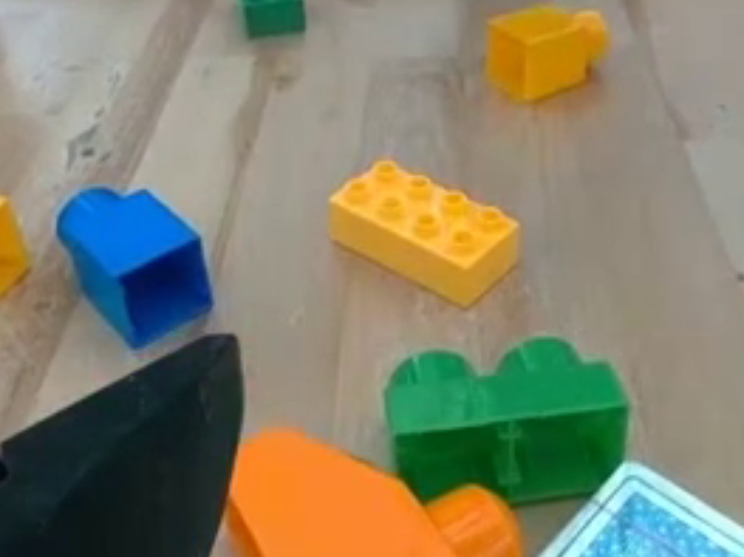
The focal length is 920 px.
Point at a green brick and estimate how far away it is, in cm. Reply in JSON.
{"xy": [519, 431], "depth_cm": 24.0}
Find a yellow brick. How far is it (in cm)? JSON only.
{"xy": [405, 221], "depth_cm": 32.3}
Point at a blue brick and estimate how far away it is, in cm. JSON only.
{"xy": [131, 238], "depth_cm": 29.6}
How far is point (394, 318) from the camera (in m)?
0.314
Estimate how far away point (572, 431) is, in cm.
24.3
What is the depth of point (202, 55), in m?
0.468
